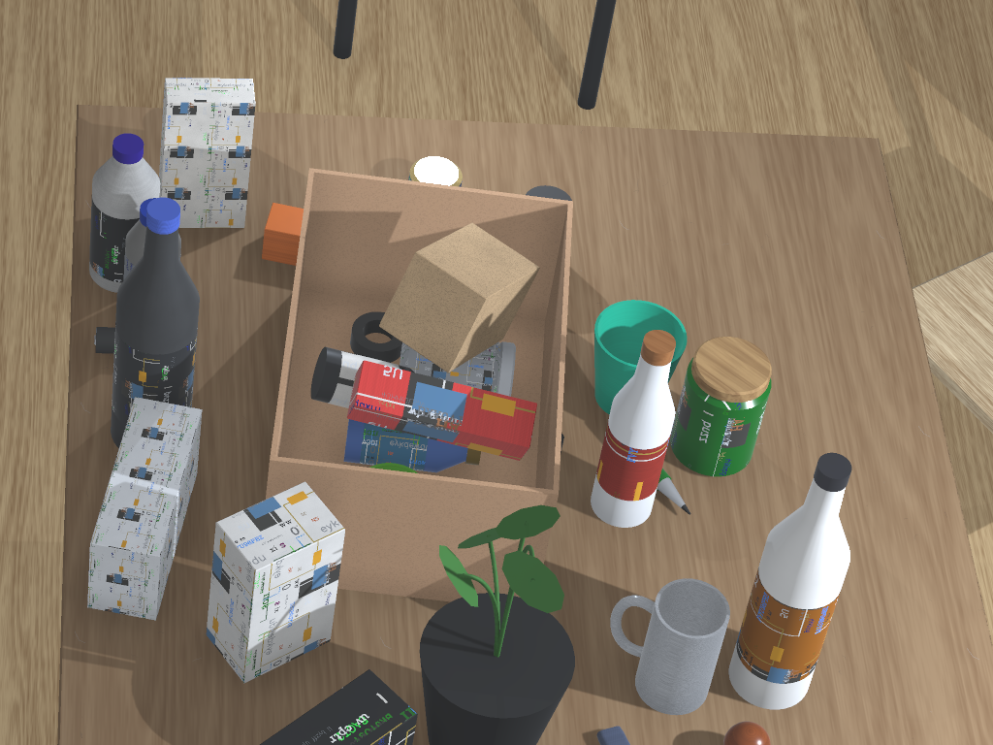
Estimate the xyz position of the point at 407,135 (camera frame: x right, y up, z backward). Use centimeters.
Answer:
(-9.5, 25.4, -328.9)

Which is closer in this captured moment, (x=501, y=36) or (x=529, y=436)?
(x=529, y=436)

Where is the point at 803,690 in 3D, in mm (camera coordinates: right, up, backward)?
(283, -293, -2824)

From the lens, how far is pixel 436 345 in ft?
9.467

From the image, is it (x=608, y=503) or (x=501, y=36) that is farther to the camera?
(x=501, y=36)

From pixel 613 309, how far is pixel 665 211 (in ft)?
0.866

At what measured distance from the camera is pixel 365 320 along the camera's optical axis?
3066 millimetres

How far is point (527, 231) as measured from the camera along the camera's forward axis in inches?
119.35

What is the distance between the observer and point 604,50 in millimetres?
4572

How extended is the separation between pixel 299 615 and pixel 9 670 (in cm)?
116.0

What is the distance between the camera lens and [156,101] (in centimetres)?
454.7

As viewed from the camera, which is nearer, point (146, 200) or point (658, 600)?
point (658, 600)

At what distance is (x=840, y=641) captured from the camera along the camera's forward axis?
2.891 meters

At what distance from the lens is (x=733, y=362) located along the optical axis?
2.948 meters

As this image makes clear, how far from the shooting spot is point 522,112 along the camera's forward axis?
4.631 meters

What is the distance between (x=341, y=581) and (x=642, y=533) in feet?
0.997

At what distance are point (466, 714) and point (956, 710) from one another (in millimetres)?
503
